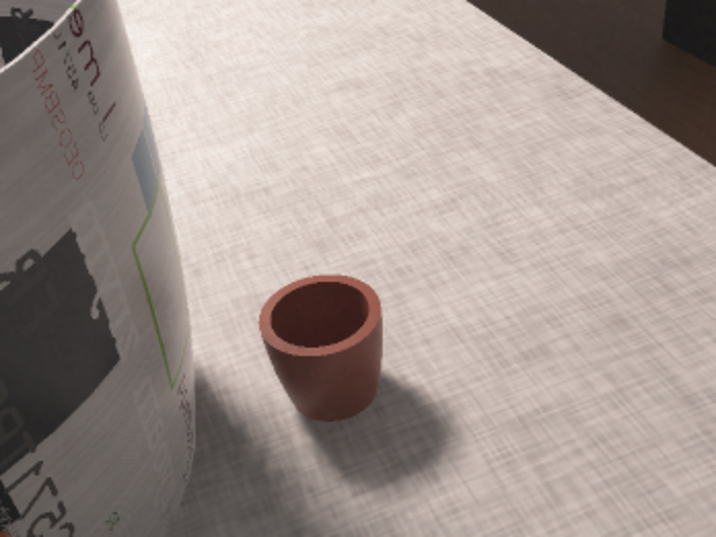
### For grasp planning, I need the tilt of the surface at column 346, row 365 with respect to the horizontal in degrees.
87 degrees

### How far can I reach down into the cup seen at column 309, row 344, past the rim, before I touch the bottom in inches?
1.3 inches

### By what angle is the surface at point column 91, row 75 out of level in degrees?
90 degrees

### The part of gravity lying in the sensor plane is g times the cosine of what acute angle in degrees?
37 degrees

